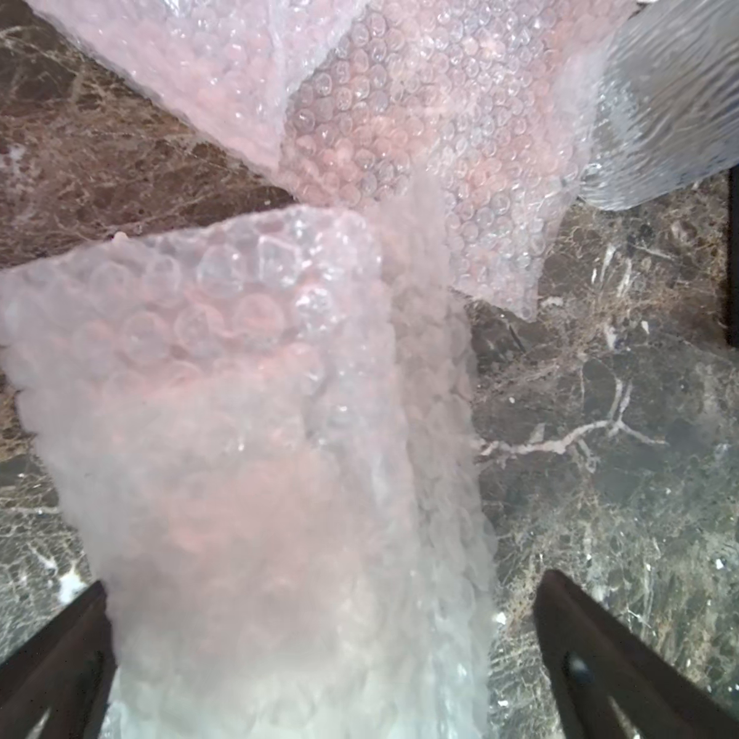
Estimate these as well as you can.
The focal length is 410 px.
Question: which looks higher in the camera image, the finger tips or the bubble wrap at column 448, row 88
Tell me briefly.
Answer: The bubble wrap at column 448, row 88 is higher in the camera image.

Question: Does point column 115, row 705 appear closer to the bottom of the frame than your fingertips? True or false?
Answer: True.

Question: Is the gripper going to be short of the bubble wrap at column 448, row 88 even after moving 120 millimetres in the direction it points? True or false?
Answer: true

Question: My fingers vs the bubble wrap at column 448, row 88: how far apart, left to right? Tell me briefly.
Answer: 58 millimetres to the right, approximately.

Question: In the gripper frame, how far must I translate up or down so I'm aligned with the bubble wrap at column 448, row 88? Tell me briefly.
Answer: About 107 millimetres up.

